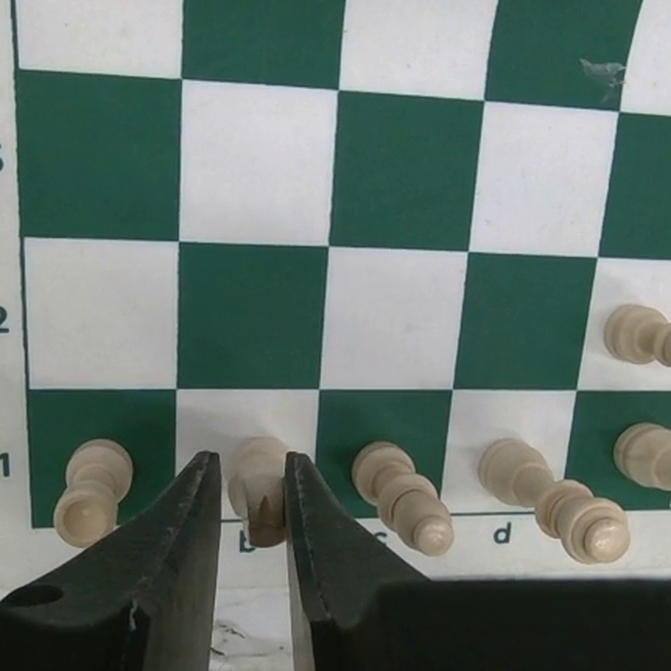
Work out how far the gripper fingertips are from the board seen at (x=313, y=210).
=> ~0.065 m
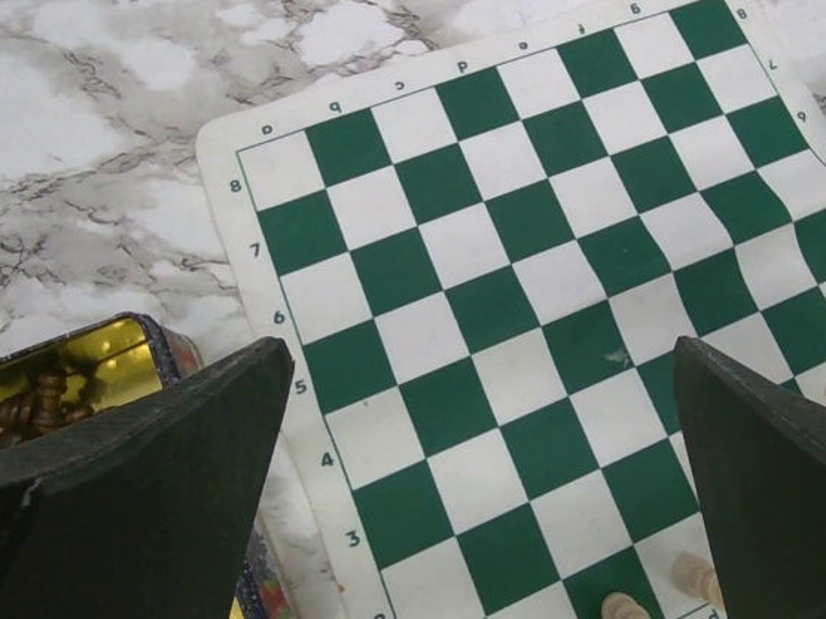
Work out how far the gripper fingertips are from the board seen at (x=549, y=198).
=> ~0.204 m
